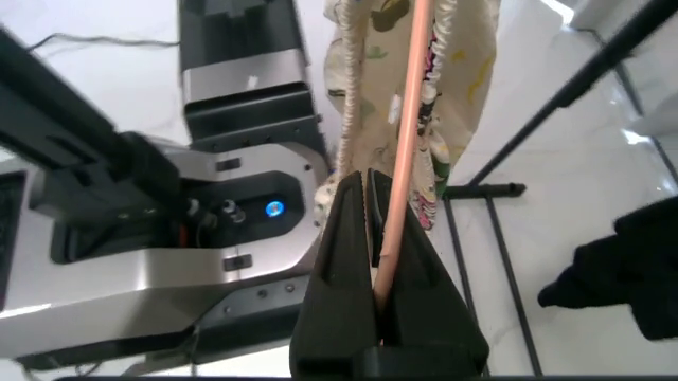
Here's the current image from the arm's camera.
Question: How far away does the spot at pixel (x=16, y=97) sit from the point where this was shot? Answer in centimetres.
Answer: 15.6 cm

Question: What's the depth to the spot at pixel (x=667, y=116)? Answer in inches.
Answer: 46.7 in

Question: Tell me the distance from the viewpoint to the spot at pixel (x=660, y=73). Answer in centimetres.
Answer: 125.2 cm

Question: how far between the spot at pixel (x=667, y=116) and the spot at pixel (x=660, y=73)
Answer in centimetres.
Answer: 19.0 cm

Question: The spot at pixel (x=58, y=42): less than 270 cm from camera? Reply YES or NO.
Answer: YES

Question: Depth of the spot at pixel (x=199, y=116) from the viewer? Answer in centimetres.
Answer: 38.9 cm

